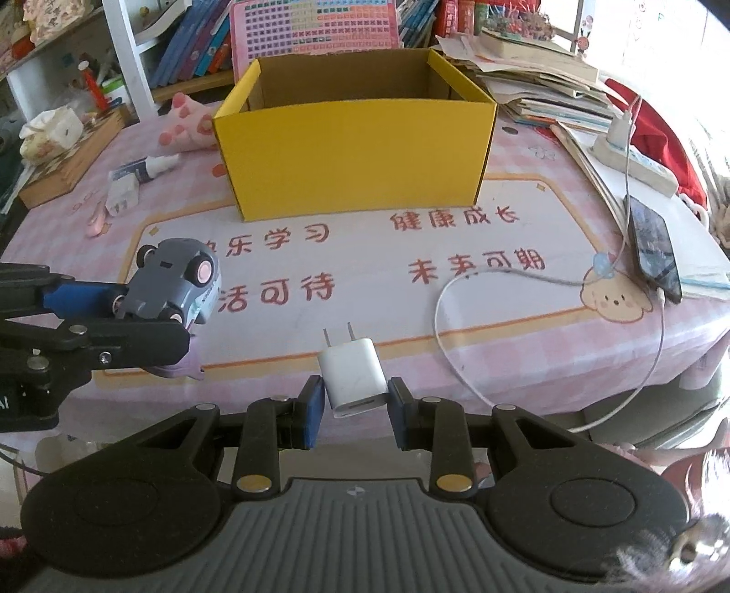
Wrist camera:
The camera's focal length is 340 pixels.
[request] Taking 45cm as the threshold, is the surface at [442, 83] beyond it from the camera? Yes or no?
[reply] no
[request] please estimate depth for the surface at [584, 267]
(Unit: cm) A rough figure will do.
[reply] 28cm
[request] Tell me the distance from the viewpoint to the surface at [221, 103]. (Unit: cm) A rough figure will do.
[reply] 55cm
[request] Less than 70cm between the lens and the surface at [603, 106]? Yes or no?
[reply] yes
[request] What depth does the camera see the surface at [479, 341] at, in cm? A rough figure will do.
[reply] 25cm
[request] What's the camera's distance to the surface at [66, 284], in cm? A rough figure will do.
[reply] 12cm
